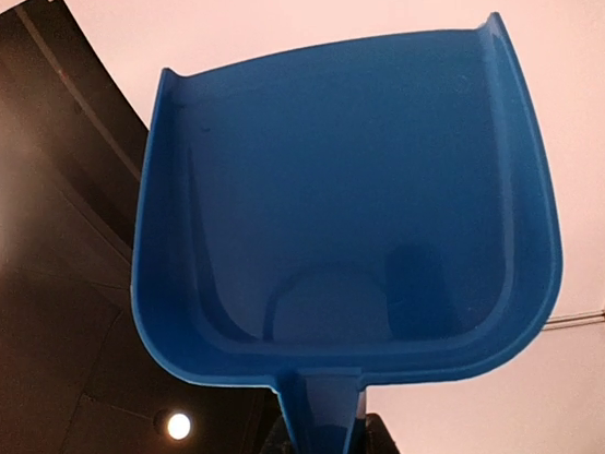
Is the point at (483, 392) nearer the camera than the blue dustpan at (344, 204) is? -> No
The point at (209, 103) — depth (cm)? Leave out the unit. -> 12.6
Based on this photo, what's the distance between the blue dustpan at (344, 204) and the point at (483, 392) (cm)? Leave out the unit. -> 101.9
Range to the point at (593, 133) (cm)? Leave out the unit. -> 47.2
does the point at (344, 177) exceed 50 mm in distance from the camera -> Yes
